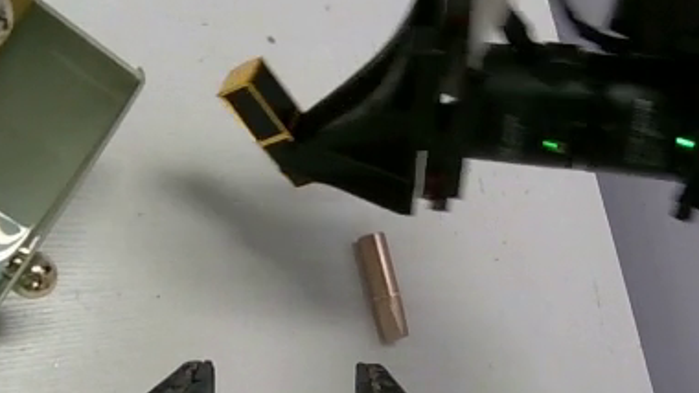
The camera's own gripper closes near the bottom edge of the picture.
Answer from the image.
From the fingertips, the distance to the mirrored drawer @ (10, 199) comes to twenty-two centimetres.
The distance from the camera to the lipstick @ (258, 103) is thirty-seven centimetres.
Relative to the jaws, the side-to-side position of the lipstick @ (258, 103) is two centimetres left.
